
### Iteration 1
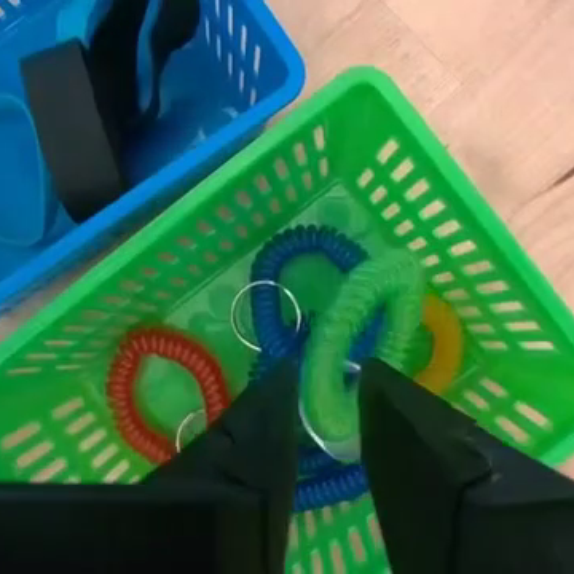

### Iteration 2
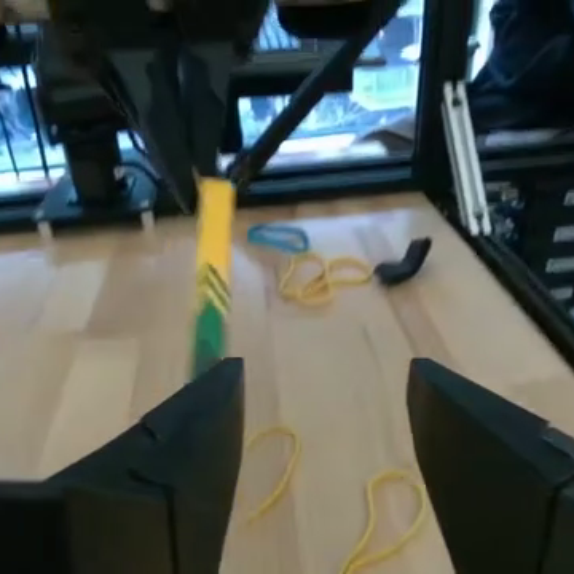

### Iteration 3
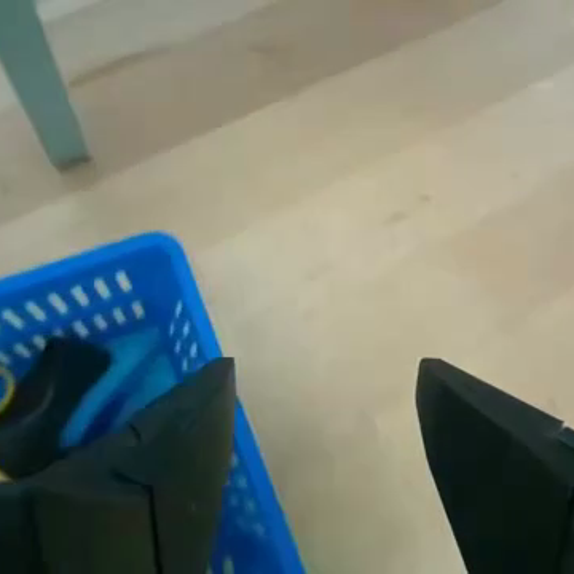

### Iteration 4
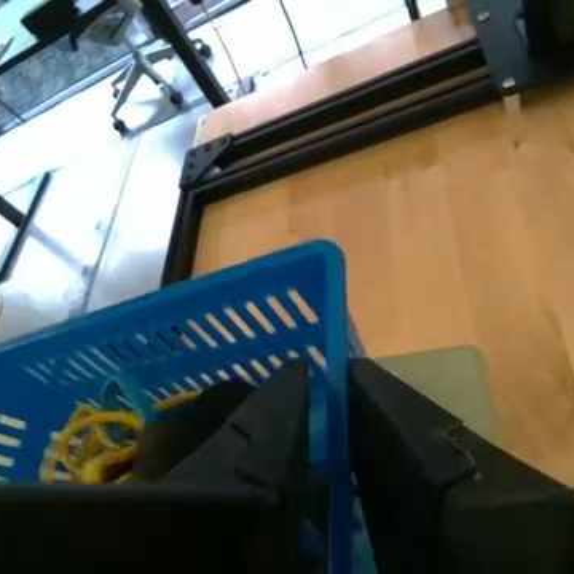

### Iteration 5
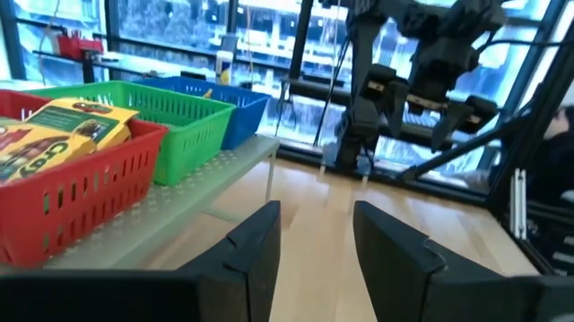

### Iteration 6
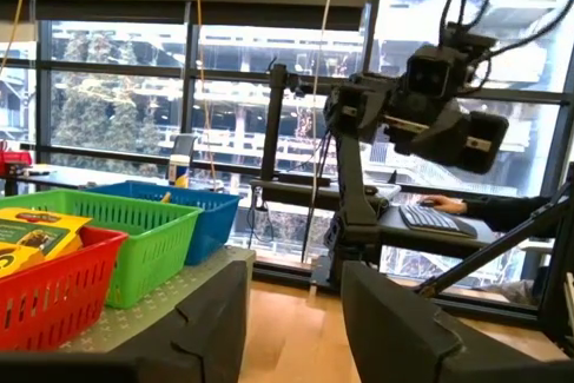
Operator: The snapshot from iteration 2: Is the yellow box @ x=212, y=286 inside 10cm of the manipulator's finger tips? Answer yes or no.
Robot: Yes
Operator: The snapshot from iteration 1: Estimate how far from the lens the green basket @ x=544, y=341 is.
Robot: Maybe 14.2cm.
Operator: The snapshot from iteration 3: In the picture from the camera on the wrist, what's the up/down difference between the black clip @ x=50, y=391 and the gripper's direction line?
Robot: Looks like 2.9cm down.
